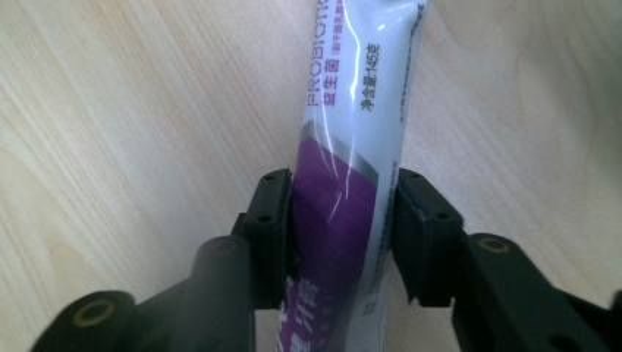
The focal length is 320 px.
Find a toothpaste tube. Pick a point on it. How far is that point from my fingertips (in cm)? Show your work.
Where the fingertips would meet: pixel (335, 194), depth ≈ 11.2 cm
Toothpaste tube: pixel (368, 30), depth ≈ 6.9 cm
Ahead = object depth − fingertip depth = 6.9 − 11.2 = -4.3 cm
Right of the fingertips ≈ 0.4 cm
Down from the fingertips ≈ -3.8 cm
Distance = √(ahead² + right² + down²) = √((-4.3)² + 0.4² + (-3.8)²) = 5.8 cm
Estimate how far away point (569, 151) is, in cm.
10.8
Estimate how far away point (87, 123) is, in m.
0.113
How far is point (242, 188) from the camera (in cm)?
11.2
